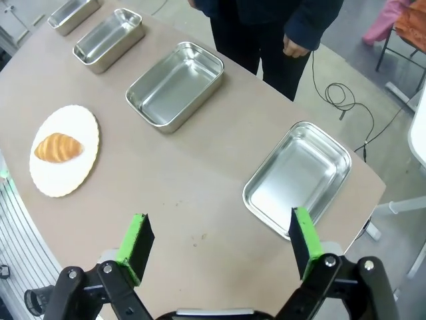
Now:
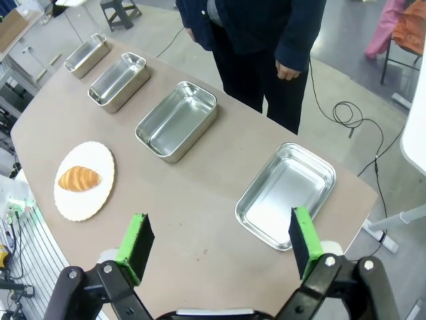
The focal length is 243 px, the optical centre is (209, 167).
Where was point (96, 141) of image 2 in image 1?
[79, 104]
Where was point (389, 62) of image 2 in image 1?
[386, 51]
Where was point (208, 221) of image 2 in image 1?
[206, 202]
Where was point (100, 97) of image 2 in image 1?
[86, 55]
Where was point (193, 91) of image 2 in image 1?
[195, 53]
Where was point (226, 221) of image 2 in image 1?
[227, 204]
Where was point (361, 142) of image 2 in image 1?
[352, 126]
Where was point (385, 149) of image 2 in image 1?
[374, 135]
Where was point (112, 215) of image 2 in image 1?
[95, 191]
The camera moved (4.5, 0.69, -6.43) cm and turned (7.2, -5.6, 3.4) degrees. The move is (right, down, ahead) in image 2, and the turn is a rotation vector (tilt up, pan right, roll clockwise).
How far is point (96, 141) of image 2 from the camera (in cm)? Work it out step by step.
In image 1: (79, 104)
Lens distortion: too large to triangulate
Estimated depth ≈ 61.9 cm
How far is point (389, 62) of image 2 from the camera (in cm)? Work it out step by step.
In image 1: (386, 51)
Lens distortion: too large to triangulate
Estimated depth ≈ 147.2 cm
